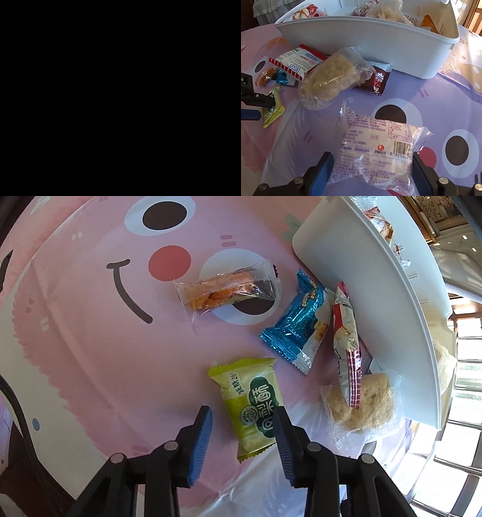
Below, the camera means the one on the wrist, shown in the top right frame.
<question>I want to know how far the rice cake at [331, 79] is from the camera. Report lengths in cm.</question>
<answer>15.6 centimeters</answer>
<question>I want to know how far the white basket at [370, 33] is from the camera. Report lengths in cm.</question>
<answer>15.0 centimeters</answer>
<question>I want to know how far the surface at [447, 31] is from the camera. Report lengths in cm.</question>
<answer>16.2 centimeters</answer>
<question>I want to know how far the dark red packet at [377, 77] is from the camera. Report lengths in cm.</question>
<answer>17.5 centimeters</answer>
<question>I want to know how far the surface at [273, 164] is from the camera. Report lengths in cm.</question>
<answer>14.9 centimeters</answer>
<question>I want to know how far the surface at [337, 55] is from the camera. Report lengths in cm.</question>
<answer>17.1 centimeters</answer>
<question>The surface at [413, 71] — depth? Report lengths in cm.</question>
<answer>17.6 centimeters</answer>
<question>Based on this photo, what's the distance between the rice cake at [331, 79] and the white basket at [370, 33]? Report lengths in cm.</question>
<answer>7.3 centimeters</answer>
